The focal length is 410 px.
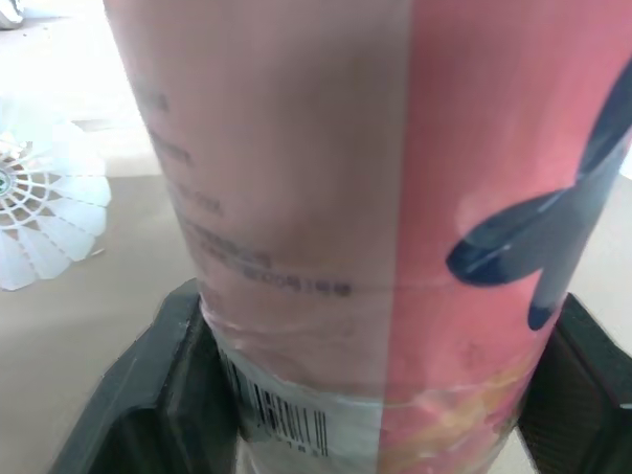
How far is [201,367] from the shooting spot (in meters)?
0.061

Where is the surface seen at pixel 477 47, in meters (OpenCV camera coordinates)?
(0.014, -0.017, 0.036)

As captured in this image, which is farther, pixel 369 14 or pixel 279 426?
pixel 279 426

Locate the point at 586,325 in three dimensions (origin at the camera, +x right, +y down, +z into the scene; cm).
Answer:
(4.3, 1.4, 6.4)

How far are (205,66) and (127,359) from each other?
0.138 feet

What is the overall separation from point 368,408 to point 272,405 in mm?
14

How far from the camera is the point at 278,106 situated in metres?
0.040

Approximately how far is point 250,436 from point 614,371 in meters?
0.056

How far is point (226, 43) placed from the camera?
39mm

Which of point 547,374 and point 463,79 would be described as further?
point 547,374

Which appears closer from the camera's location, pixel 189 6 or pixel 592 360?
pixel 189 6

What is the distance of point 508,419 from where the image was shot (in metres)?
0.064

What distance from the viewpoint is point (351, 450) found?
0.057 m

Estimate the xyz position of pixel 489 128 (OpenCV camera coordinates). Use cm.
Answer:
(1.7, -1.1, 4.0)

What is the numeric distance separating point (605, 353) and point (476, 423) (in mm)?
22

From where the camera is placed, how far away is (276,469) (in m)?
0.068

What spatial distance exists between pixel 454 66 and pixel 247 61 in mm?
19

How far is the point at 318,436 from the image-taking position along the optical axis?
5.7 centimetres

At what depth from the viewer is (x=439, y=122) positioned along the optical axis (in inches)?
1.53

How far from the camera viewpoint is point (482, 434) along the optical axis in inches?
2.37
